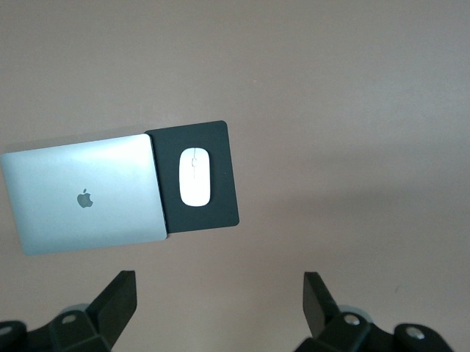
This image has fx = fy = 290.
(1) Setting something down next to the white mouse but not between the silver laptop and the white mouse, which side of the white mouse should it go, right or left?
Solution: right
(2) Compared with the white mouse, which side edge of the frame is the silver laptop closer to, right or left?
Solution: left
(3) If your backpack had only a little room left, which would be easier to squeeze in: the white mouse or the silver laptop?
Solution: the white mouse
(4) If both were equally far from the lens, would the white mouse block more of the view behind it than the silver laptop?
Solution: no
